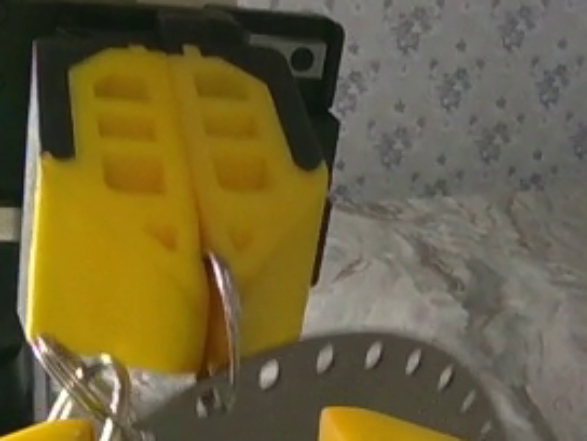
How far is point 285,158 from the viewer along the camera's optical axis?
0.150 meters

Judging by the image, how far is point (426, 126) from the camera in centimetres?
90.5

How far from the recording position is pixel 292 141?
0.154 metres

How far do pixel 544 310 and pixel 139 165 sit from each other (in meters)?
0.632

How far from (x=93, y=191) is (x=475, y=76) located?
31.73 inches

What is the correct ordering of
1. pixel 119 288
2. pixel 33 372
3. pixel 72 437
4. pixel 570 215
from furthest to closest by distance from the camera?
pixel 570 215, pixel 33 372, pixel 119 288, pixel 72 437

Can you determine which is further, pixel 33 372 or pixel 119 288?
pixel 33 372

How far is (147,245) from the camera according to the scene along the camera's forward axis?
127 millimetres

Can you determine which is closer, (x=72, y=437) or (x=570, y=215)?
(x=72, y=437)

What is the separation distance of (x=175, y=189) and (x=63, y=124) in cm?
2.3

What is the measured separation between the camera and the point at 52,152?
0.134 m

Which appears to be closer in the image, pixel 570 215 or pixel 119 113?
pixel 119 113

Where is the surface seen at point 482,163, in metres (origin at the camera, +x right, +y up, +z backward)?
(0.205, 0.065, -0.952)

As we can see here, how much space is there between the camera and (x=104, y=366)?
0.445ft

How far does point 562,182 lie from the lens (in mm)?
998

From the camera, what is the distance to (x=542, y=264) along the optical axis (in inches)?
31.00

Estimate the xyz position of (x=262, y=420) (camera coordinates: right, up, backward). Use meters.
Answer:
(-0.006, -0.033, -0.143)

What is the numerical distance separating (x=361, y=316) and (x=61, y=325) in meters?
0.567

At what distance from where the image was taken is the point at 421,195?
0.950 metres

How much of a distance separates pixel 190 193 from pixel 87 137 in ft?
0.067

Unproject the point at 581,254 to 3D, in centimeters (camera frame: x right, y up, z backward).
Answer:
(26.1, -2.8, -80.9)

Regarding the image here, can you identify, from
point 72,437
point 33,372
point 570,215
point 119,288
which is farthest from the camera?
point 570,215

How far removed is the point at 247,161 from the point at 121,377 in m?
0.042
